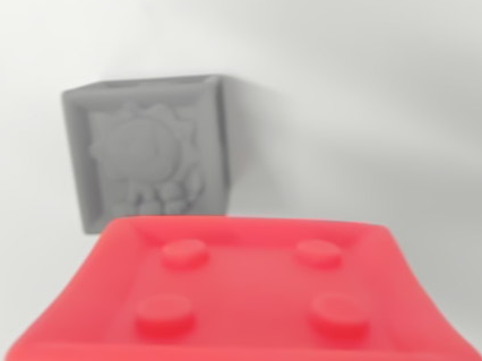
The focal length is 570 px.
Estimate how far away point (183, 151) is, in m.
0.21
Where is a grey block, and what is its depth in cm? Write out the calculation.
Position in the image: (146, 137)
Endpoints: (73, 161), (224, 138)
Size in pixels = √((224 − 73)² + (161 − 138)²) = 153 px
Actual size ≈ 5.7 cm
Depth = focal length × actual size / size in pixels = 570 × 5.7 / 153 = 21.2 cm
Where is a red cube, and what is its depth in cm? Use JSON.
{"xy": [216, 354], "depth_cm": 6.7}
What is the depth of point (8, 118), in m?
0.26
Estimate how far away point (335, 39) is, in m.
0.25
